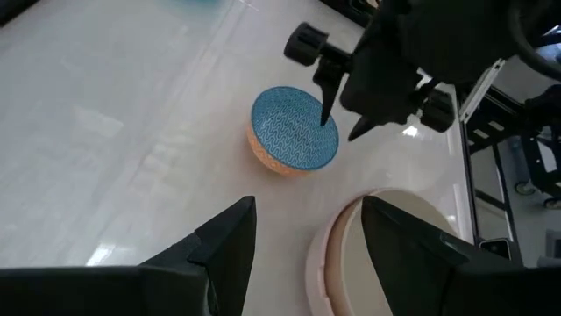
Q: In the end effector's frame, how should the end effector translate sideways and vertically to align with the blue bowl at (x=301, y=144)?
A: 1.1 cm right, then 4.7 cm down.
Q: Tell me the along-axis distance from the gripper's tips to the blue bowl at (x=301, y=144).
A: 24.6 cm.
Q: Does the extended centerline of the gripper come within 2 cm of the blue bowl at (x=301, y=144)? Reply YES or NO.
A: NO.
